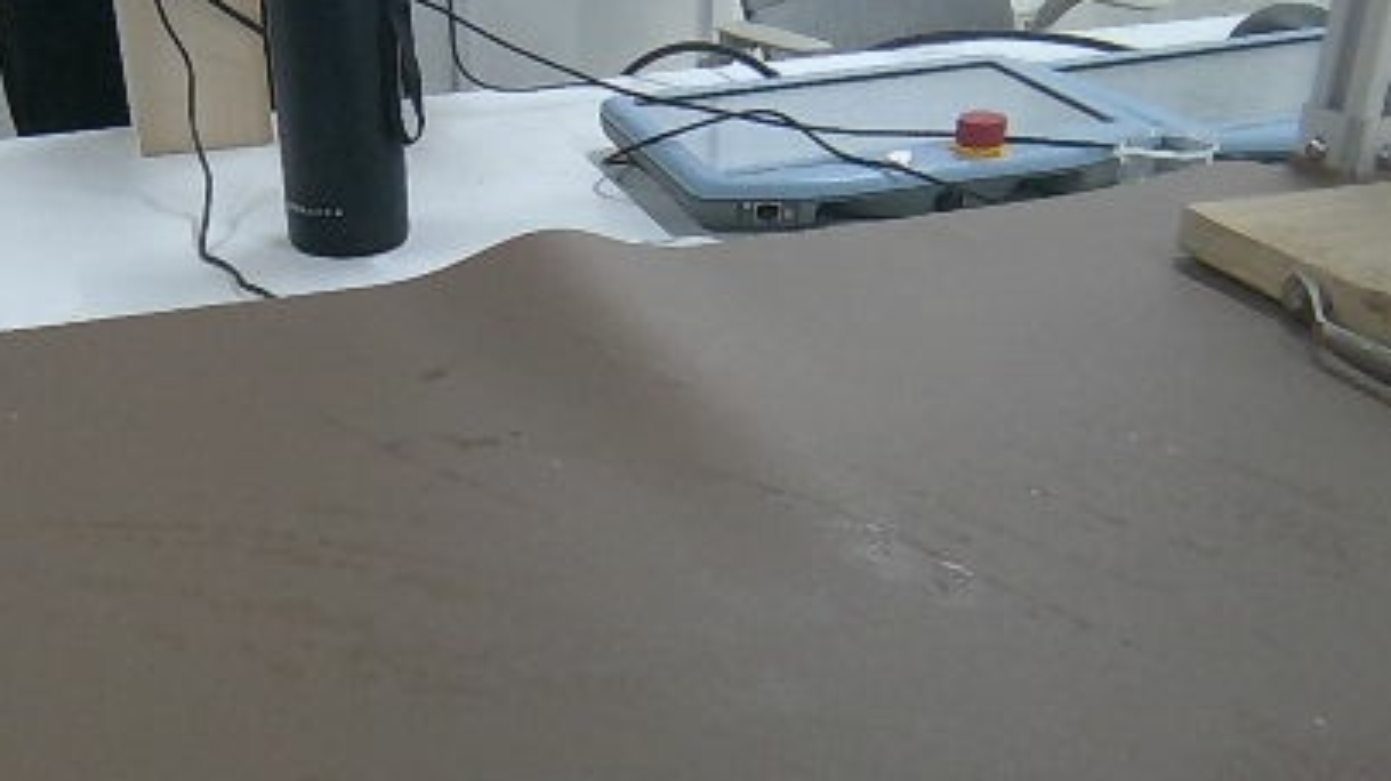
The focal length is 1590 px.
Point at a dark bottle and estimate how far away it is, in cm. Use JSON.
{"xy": [340, 42], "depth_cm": 84.7}
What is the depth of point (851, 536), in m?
0.39
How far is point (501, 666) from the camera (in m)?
0.35
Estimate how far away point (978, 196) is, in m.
0.91
